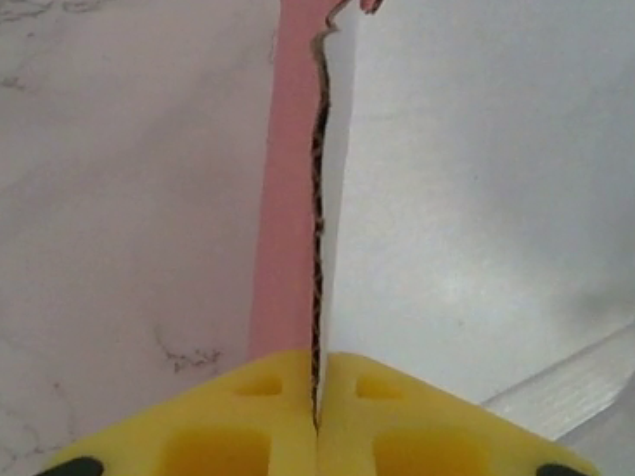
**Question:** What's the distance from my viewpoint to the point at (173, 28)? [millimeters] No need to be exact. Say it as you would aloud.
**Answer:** two hundred three millimetres

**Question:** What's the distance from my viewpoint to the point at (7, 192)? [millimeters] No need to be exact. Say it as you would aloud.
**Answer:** one hundred sixty-five millimetres

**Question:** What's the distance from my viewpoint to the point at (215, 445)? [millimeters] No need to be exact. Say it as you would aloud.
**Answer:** seventy-three millimetres

